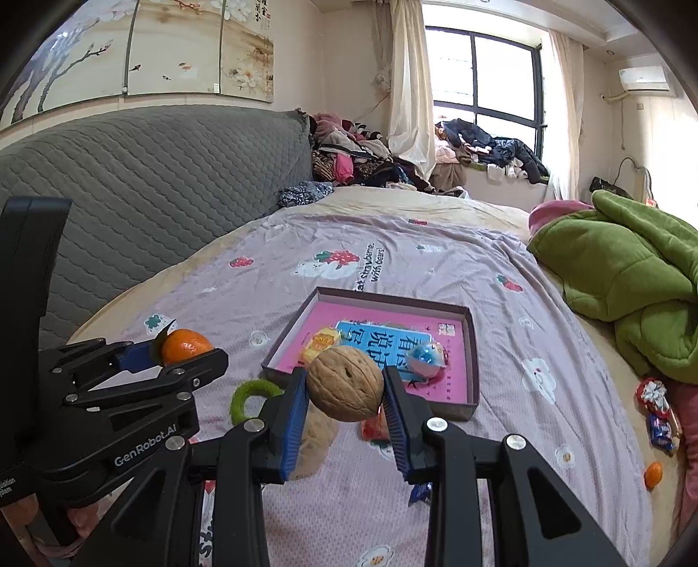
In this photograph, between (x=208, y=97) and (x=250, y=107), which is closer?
(x=208, y=97)

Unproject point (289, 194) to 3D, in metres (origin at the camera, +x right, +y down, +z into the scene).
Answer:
(-0.301, -0.591, 1.320)

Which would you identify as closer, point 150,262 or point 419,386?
point 419,386

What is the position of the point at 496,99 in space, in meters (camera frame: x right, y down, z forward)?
(1.841, -2.535, 2.165)

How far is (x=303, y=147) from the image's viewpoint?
1531 millimetres

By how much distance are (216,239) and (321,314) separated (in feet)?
2.11

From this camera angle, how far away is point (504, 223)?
106.8 cm

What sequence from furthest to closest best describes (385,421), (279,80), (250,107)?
(279,80), (250,107), (385,421)

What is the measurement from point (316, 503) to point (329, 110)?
3002mm

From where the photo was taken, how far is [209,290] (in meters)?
0.57

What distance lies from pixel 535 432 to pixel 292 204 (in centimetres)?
136.0

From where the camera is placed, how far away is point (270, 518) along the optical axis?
0.643 ft

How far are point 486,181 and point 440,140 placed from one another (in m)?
0.64

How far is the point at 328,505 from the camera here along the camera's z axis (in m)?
0.21

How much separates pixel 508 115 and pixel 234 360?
372.4 cm

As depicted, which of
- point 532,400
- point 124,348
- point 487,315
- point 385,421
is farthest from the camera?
point 487,315

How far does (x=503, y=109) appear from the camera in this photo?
2203mm

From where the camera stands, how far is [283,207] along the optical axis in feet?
4.43

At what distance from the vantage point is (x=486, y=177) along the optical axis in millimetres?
2269

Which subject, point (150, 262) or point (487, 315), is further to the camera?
point (150, 262)

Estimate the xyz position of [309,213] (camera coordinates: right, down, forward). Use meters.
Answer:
(-0.153, -0.376, 1.046)

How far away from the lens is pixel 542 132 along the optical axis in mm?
2144

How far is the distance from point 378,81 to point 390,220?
2.17 metres
